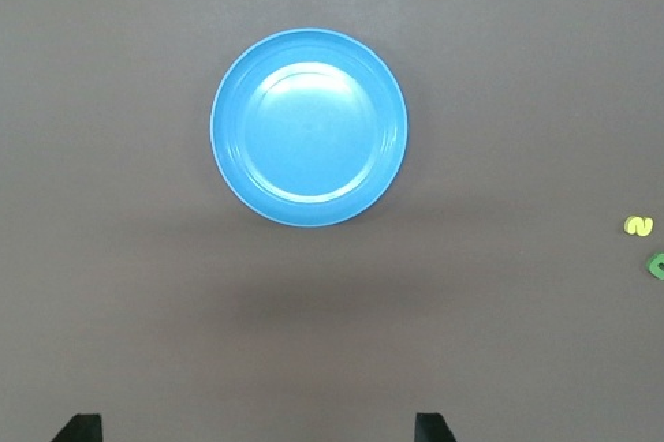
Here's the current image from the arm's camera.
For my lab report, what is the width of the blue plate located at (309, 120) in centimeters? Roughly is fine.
Somewhere near 20 cm.
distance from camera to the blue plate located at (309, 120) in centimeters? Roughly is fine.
I'd say 54 cm.
